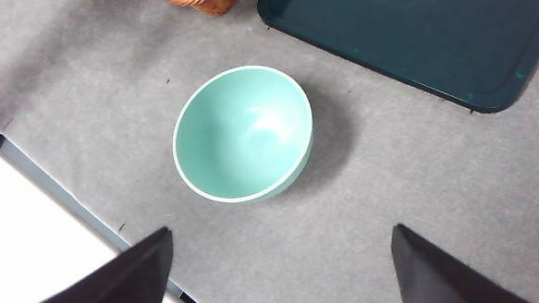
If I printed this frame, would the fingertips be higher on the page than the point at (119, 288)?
yes
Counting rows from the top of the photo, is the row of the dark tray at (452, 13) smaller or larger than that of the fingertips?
smaller
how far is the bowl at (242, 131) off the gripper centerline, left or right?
3.7cm left
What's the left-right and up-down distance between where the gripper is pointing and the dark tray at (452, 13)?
15.4cm right, 4.1cm up
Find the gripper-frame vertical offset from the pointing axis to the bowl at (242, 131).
6.2cm down
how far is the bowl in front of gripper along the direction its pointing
about 26.2cm
